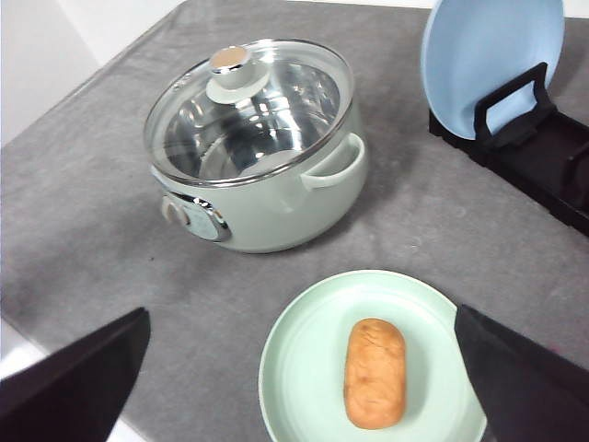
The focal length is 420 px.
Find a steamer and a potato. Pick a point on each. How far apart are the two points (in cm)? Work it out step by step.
Steamer: at (252, 147), depth: about 57.7 cm
Potato: at (375, 372), depth: about 33.6 cm
Difference in the image plane: about 25.7 cm
Depth difference = 57.7 - 33.6 = 24.1 cm
Distance = sqrt(difference in the image plane^2 + depth difference^2) = sqrt(25.7^2 + 24.1^2) = 35.2 cm
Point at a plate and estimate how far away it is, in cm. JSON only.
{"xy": [304, 368], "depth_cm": 39.7}
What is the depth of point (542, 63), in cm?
47.9
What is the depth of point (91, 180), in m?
0.67
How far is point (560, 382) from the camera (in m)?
0.07
